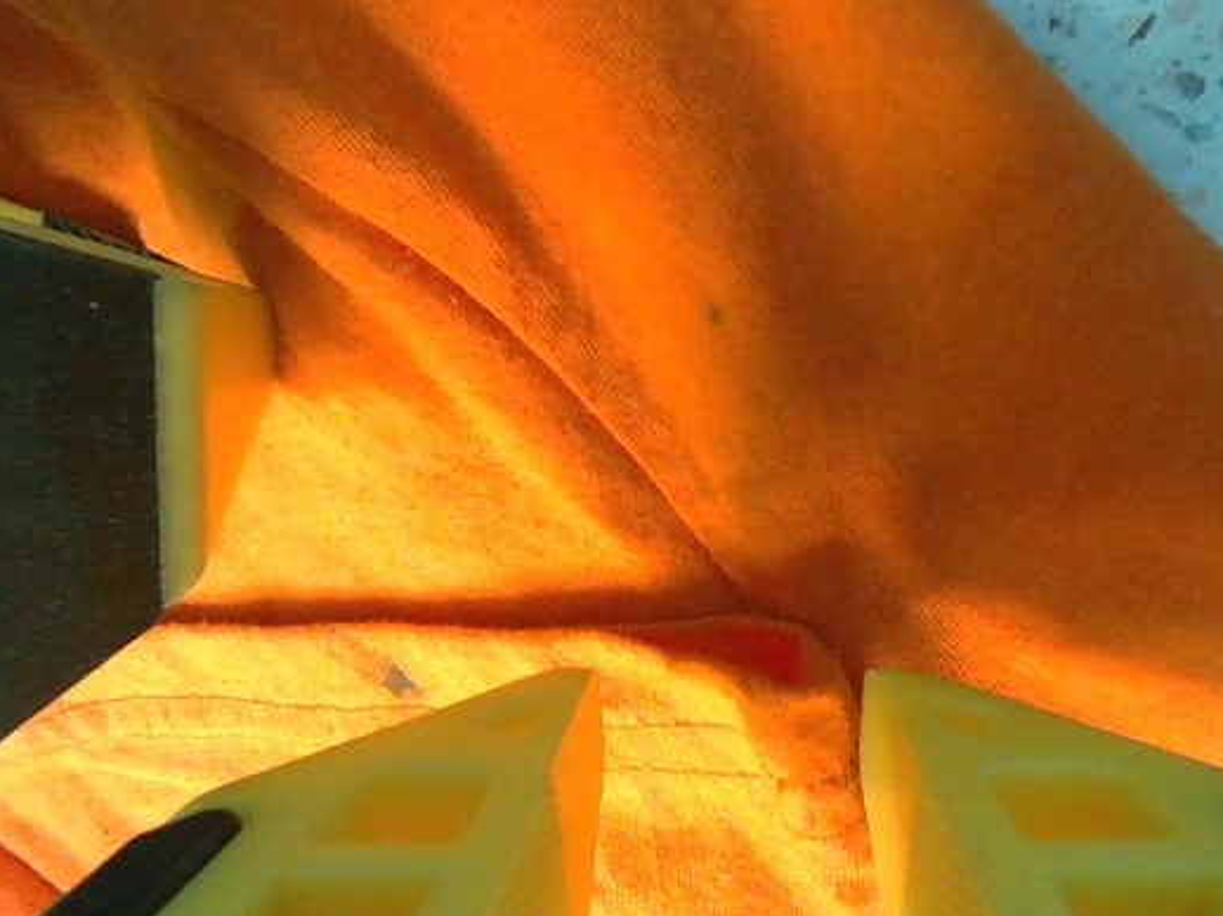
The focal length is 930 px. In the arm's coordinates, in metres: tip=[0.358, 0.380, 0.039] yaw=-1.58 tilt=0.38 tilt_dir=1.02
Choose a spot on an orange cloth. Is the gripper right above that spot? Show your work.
Orange cloth: pixel (747, 352)
Spot straight below the gripper: (754, 667)
Offset right in the image ≈ -0.003 m
Offset up in the image ≈ 0.034 m
Image right, in the arm's axes = (cos(yaw), sin(yaw)) = (cos(-1.58), sin(-1.58)) = (-0.009, -1.000)
Image up, in the arm's axes = (-sin(yaw), cos(yaw)) = (1.000, -0.009)
Move = offset right * image right + offset up * image up = -0.003 * (-0.009, -1.000) + 0.034 * (1.000, -0.009) = (0.034, 0.003) m
New position = tip + move = (0.358, 0.380) + (0.034, 0.003) = (0.392, 0.383) m
Distance to move = sqrt(0.034^2 + 0.003^2) = 0.034 m
Lined up (within 0.02 m)? 0.034 >= 0.02, so no
